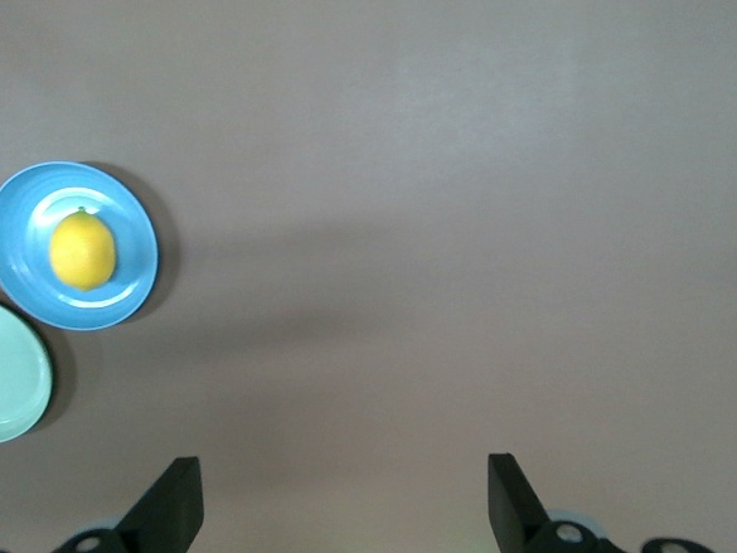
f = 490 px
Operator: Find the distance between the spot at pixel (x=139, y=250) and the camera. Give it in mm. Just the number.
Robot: 578
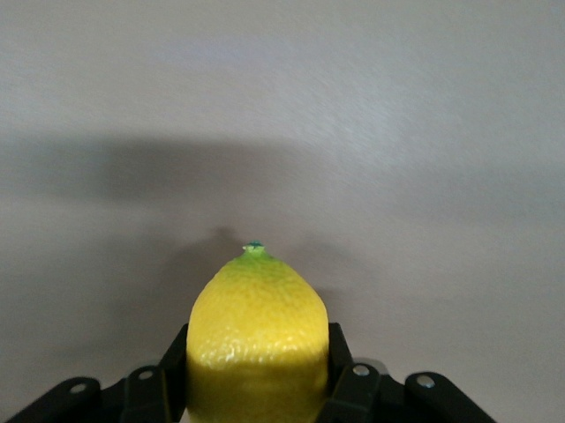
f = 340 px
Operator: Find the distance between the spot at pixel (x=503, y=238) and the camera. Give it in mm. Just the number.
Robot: 187
